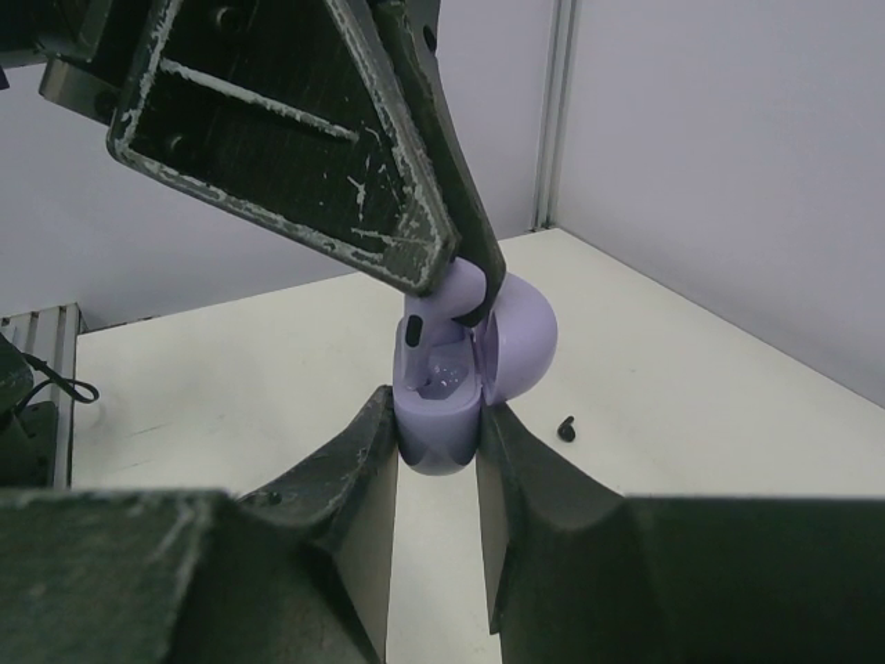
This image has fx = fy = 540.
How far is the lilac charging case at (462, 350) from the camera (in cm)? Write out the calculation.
Physical span ≈ 4.7 cm
Edge pixels: (398, 426), (523, 280)
Span in pixels = √((523 − 398)² + (426 − 280)²) = 192 px
Depth = focal length × physical span / span in pixels = 540 × 4.7 / 192 = 13.2 cm
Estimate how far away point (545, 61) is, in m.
0.822
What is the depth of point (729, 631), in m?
0.029
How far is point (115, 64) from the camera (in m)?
0.122
